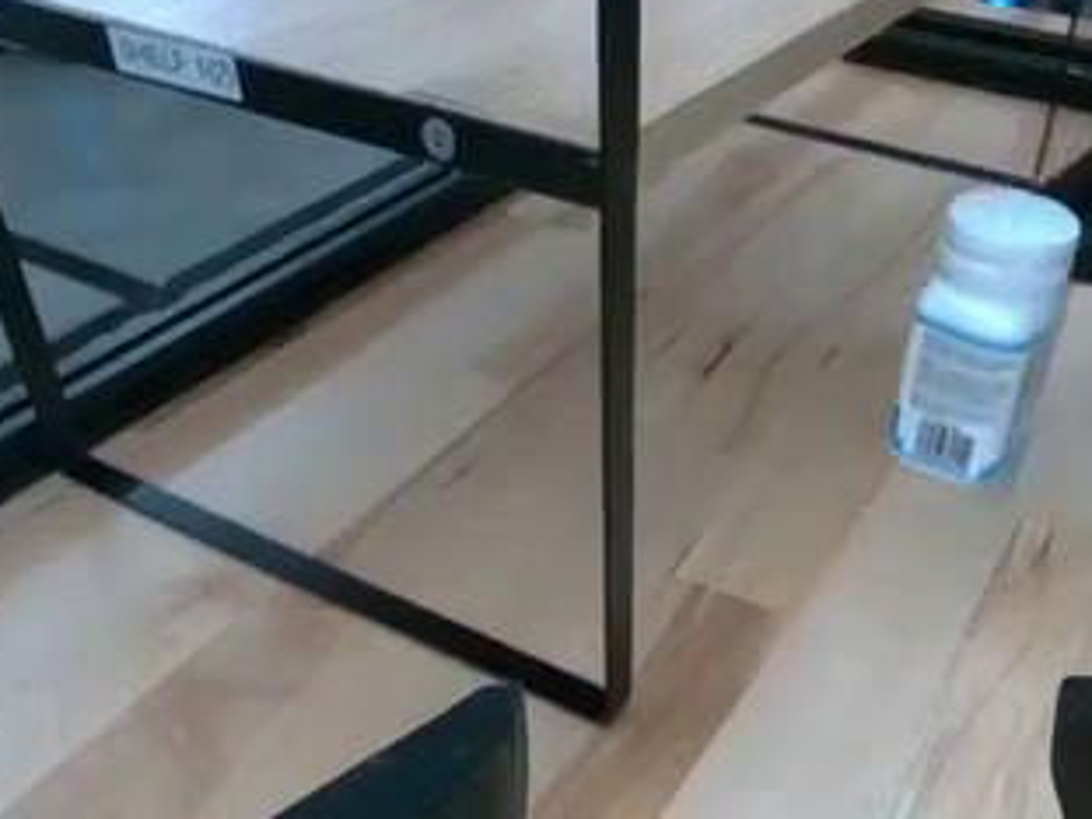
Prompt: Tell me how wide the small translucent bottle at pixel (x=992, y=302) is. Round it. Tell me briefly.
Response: 4 centimetres

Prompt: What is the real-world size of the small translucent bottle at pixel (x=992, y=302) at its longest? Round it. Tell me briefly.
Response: Roughly 9 centimetres.

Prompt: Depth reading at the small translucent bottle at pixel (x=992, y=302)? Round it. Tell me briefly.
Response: The depth is 33 centimetres.

